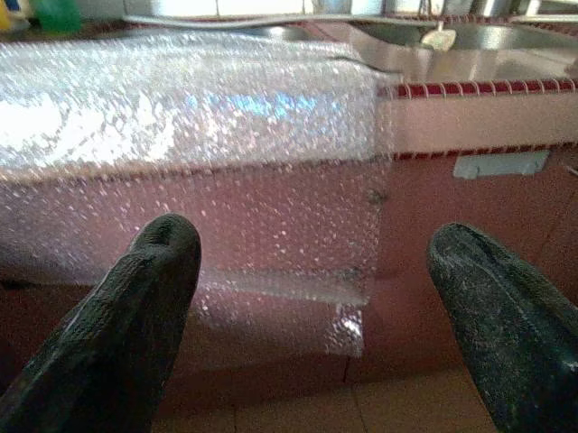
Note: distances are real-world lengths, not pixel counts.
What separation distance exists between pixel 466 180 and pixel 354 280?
216 mm

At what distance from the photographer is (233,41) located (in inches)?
16.36

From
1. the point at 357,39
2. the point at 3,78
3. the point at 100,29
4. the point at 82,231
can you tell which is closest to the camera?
the point at 3,78

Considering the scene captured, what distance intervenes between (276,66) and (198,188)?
0.143 m

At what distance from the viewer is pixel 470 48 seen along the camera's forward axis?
841 mm

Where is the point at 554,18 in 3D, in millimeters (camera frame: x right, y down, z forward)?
(546, -409, 750)

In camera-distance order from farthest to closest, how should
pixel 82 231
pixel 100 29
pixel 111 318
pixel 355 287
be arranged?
1. pixel 100 29
2. pixel 355 287
3. pixel 82 231
4. pixel 111 318

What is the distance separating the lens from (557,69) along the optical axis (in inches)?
16.97

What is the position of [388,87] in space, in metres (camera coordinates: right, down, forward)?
(0.096, -0.126, 0.358)

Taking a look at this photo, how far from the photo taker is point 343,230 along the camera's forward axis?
414 millimetres

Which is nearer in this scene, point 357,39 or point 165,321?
point 165,321

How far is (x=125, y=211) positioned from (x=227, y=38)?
9.03 inches

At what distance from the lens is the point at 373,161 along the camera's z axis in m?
0.364

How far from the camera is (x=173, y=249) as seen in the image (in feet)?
0.273

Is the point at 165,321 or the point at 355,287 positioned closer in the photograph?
the point at 165,321

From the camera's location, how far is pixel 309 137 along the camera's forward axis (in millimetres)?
340

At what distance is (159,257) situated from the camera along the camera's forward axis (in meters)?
0.076

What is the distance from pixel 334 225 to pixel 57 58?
347 mm

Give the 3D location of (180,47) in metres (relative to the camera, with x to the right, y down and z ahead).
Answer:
(-0.122, -0.185, 0.398)

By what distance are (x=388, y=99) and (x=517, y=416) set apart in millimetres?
328

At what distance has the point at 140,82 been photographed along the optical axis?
0.329 m

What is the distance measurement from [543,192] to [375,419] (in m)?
0.595

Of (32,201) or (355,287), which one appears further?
(355,287)
